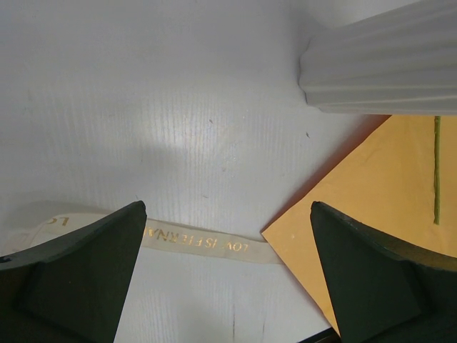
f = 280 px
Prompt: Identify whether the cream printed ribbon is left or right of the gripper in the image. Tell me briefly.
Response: Left, judging by the image.

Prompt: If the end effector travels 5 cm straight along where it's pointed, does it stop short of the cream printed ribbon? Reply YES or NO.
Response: NO.

